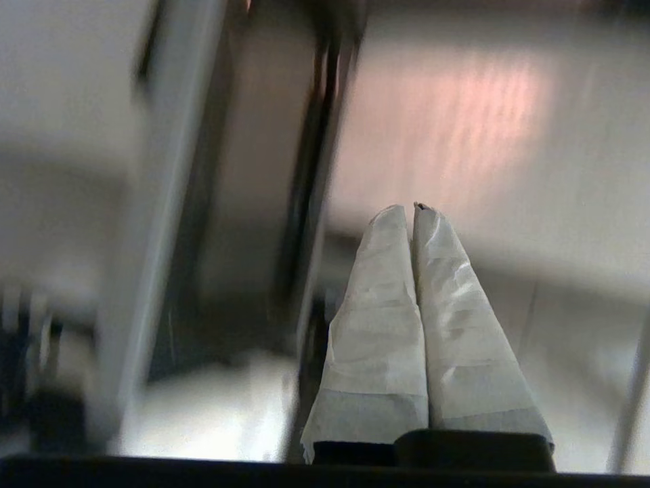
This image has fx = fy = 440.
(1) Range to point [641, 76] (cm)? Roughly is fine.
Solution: 43
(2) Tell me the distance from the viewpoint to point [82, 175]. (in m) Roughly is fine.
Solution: 0.63
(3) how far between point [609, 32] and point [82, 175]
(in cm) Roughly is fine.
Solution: 67
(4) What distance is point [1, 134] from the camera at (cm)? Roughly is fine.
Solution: 68
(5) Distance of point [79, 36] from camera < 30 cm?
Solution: nope
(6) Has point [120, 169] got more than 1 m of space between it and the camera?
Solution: nope
